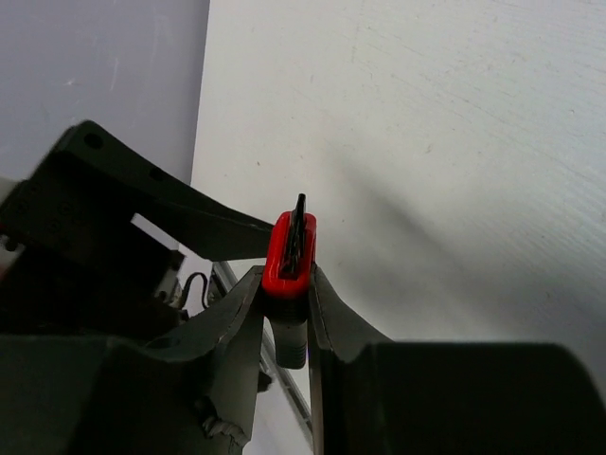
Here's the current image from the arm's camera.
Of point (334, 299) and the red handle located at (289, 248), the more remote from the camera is the red handle located at (289, 248).
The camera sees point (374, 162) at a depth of 320 mm.
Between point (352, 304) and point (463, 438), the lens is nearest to point (463, 438).
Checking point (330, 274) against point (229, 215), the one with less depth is point (229, 215).
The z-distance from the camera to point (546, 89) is 203 mm.
